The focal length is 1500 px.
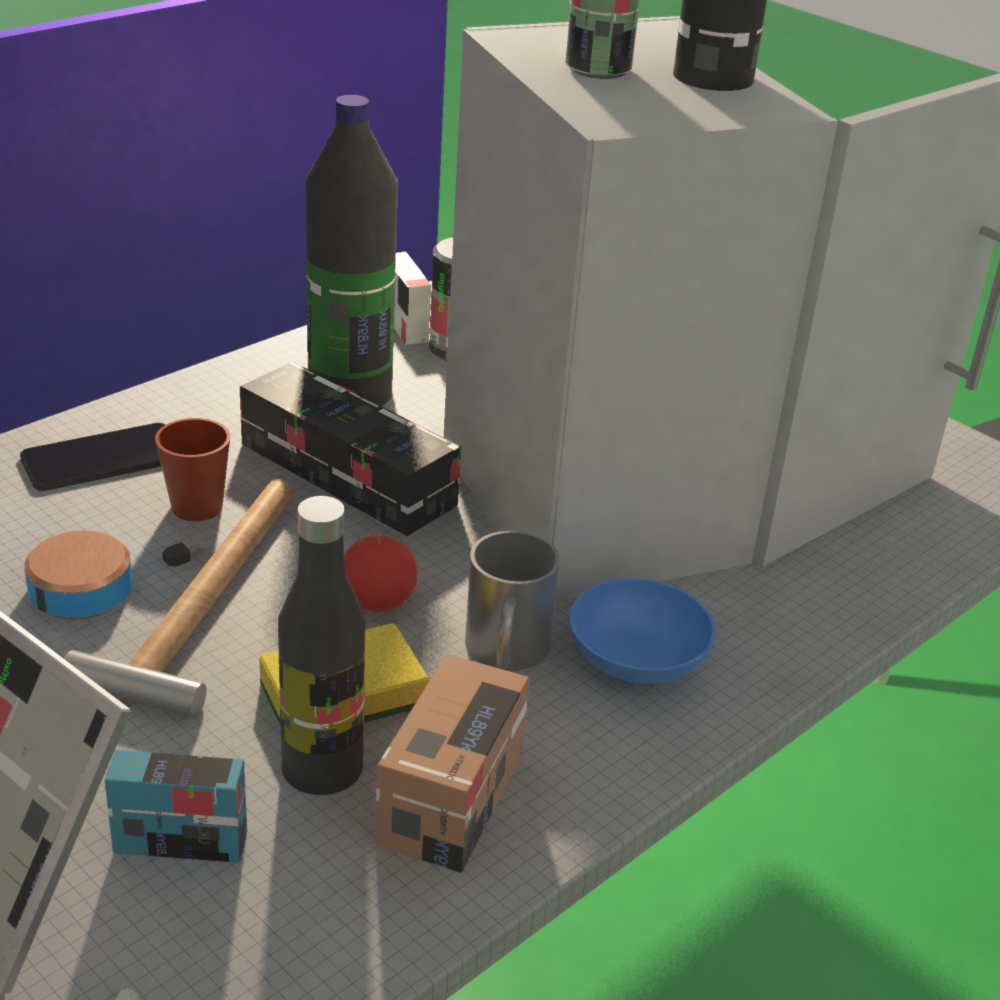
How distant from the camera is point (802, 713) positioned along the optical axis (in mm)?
1196

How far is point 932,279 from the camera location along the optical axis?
4.293ft

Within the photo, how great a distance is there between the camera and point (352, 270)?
144.0cm

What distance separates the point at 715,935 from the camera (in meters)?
2.06

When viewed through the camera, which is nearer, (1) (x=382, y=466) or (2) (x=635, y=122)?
(2) (x=635, y=122)

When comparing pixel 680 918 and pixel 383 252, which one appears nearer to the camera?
pixel 383 252

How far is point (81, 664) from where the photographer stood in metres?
1.15

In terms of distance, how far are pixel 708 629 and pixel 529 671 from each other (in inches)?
5.93

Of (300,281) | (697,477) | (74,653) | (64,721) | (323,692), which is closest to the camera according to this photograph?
(64,721)

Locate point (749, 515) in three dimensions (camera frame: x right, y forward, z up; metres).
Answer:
(0.220, 1.322, -0.014)

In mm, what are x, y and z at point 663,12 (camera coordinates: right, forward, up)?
(623, 5722, 1858)

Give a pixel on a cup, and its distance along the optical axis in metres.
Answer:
[191,472], 1.318 metres

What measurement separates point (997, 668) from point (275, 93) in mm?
1571

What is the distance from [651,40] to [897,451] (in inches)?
17.68

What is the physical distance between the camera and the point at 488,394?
1.34m

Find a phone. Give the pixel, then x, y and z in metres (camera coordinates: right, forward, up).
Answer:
(92, 457), at (-0.385, 1.417, 0.040)

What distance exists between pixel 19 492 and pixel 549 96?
0.61m

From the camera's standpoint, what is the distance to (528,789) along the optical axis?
1104mm

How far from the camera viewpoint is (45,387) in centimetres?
177.1
